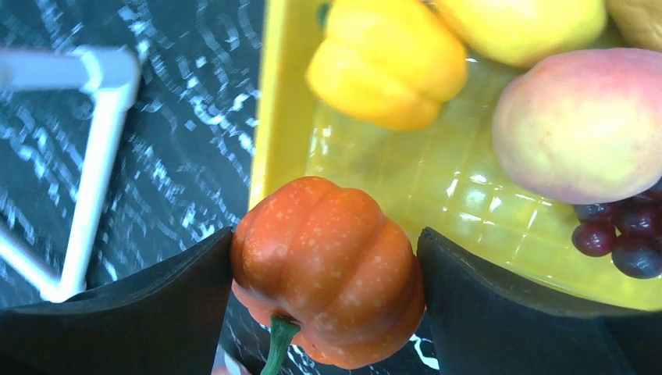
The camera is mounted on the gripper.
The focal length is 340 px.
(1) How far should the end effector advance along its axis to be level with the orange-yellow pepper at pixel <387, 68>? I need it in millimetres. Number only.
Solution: 74
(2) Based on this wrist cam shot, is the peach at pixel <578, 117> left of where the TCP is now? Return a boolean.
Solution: False
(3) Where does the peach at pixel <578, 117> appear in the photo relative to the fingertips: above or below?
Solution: Above
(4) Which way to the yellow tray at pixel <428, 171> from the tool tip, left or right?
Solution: right
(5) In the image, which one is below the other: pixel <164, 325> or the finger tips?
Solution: Pixel <164, 325>
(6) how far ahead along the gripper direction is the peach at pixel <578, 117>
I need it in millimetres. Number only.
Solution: 28
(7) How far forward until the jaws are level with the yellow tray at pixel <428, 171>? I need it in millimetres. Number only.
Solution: 86
